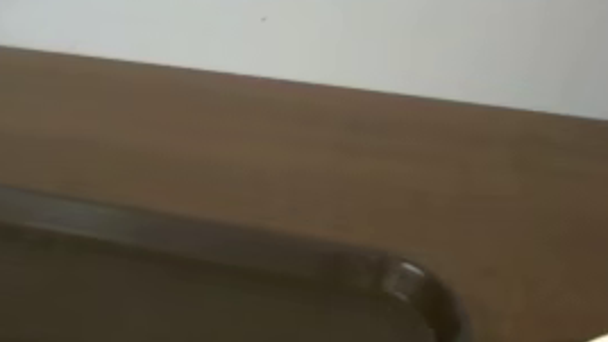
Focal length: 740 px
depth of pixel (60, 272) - 37.4 centimeters
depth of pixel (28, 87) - 56.8 centimeters
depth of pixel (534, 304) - 40.4 centimeters
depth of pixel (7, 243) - 38.9 centimeters
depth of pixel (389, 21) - 60.5 centimeters
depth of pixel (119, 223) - 40.4 centimeters
